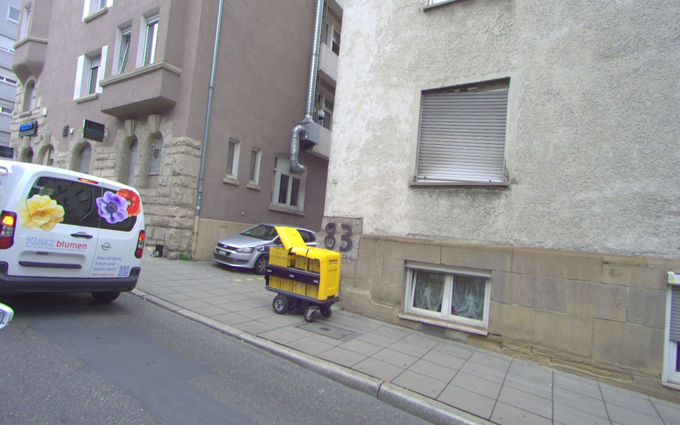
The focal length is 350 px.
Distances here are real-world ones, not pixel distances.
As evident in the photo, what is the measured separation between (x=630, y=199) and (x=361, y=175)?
13.7ft

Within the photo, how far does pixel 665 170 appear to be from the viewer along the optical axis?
4.51 m

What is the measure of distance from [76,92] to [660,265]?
734 inches

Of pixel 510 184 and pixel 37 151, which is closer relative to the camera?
pixel 510 184

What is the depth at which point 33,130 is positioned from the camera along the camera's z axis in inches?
633

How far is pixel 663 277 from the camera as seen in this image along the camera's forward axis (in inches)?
172

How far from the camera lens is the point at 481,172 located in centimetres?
580

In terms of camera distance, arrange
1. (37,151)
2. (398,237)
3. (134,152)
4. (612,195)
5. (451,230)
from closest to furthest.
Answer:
(612,195) < (451,230) < (398,237) < (134,152) < (37,151)

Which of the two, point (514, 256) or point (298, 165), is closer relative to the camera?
point (514, 256)

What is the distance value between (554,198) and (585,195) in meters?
0.39

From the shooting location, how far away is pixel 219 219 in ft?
36.4

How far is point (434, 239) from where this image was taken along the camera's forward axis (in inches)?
237

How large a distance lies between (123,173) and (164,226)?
3.66 m

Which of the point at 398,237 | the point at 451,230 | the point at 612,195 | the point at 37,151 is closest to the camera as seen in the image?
the point at 612,195

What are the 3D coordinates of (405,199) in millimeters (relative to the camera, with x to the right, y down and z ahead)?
(1157, -397, 6348)

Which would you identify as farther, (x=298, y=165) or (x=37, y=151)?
(x=37, y=151)

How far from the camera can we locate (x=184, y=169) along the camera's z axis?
32.8ft

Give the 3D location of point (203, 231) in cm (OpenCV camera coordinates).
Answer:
(-413, 26, 1042)

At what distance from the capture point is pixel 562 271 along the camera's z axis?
4.93 m

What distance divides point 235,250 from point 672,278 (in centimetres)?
878

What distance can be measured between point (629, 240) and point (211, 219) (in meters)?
10.0

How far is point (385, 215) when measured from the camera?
6542 millimetres

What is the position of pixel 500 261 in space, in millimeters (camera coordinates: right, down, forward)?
(2446, 579, 5369)
